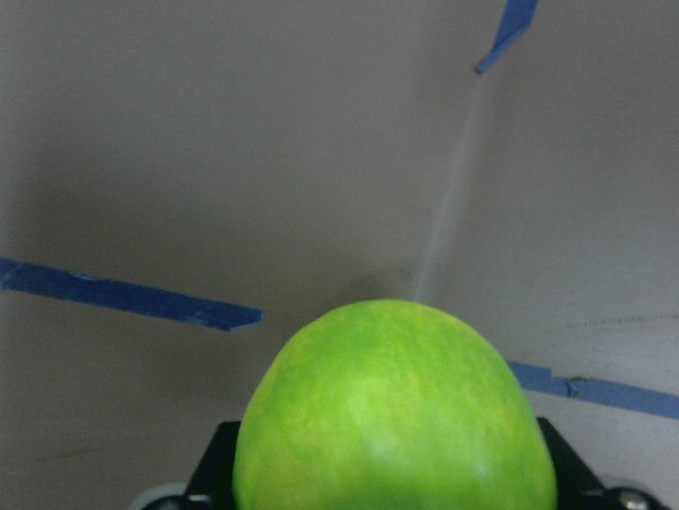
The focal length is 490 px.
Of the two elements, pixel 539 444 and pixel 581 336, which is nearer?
pixel 539 444

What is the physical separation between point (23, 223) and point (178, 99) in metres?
0.063

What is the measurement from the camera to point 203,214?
0.160 m

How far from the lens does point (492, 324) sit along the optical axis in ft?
0.584

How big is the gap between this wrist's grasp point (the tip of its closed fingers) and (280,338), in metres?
0.046

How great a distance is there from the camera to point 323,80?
154mm

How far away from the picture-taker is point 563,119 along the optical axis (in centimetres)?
16.4

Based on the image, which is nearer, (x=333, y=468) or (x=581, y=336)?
(x=333, y=468)

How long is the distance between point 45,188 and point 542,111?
162mm

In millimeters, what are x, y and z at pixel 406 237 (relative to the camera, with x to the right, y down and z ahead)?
(22, -7, 168)

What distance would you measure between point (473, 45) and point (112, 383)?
0.165 meters

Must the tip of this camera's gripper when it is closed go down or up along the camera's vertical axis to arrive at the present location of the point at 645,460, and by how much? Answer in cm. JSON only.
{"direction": "down", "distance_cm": 2.4}

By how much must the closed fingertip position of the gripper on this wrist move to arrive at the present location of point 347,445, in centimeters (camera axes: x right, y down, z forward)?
(-1.1, -1.0, -3.6)

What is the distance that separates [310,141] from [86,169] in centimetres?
7.1

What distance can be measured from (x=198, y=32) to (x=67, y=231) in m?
0.075

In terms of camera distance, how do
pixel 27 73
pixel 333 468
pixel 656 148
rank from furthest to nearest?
pixel 656 148 > pixel 27 73 > pixel 333 468

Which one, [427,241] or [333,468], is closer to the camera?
[333,468]

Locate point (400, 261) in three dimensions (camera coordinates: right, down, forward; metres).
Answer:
(0.020, 0.002, 0.170)

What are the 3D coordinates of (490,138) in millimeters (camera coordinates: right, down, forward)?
(49, -39, 163)

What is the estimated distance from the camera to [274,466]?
130 mm

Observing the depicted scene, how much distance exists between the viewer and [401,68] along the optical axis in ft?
0.511

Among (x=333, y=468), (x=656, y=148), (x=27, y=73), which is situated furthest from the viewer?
(x=656, y=148)

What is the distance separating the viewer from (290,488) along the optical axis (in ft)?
0.414

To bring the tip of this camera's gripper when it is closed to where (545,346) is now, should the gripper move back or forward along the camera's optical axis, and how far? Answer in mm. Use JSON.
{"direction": "forward", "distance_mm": 22}

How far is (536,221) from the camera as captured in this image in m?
0.171

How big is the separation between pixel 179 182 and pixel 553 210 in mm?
126

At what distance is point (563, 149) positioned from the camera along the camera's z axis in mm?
166
